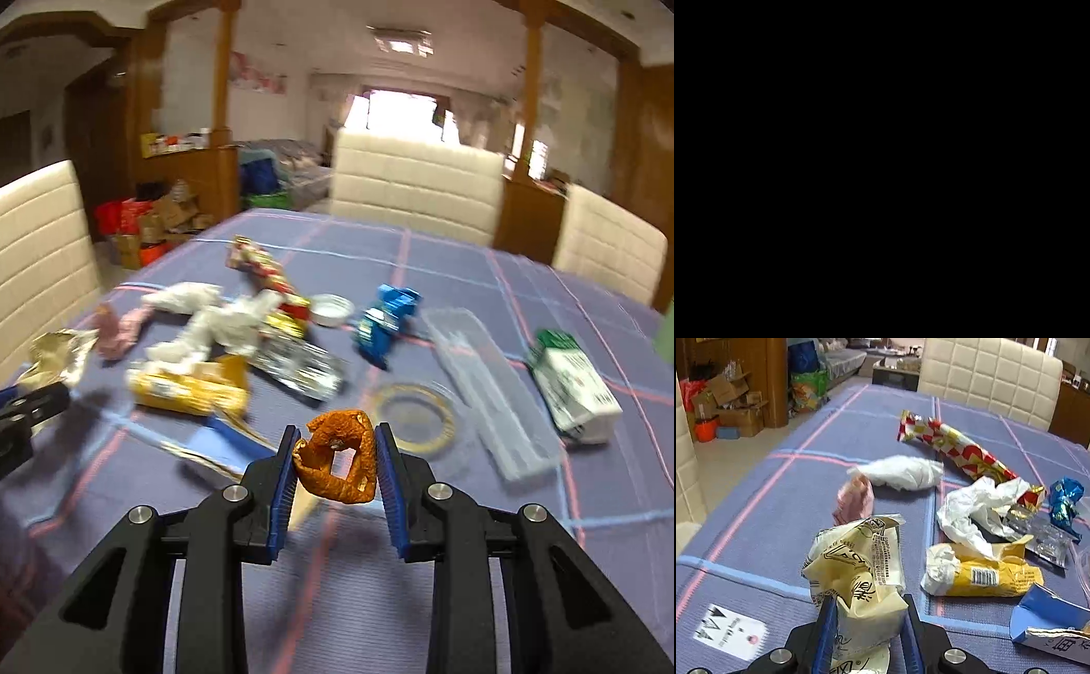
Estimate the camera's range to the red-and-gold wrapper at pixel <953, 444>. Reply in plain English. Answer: About 11.6 inches.
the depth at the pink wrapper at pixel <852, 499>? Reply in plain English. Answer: Approximately 7.0 inches.
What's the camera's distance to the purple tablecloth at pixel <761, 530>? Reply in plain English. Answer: The camera is 7.7 inches from the purple tablecloth at pixel <761, 530>.
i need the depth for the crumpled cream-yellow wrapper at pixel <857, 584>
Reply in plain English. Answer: Around 4.3 inches.
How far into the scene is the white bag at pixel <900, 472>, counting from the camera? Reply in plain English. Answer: Approximately 9.4 inches.
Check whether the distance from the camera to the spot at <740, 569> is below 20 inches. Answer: yes
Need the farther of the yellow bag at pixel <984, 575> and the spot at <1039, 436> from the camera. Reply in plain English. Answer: The spot at <1039, 436> is the more distant one.
